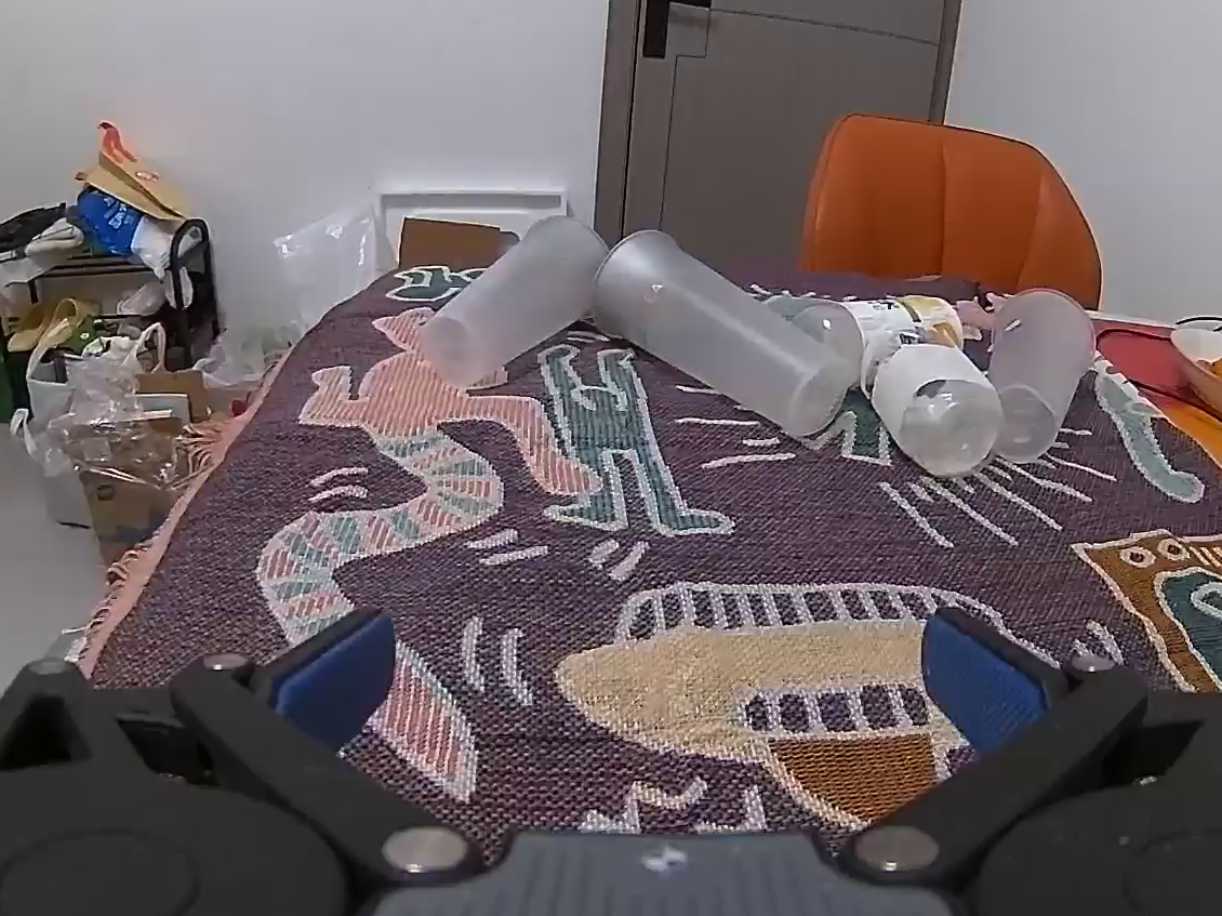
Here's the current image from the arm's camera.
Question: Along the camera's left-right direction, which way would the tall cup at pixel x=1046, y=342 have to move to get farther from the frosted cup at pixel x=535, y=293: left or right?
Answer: Right.

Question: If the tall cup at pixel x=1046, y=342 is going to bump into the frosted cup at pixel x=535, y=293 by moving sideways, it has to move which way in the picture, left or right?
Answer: Left.

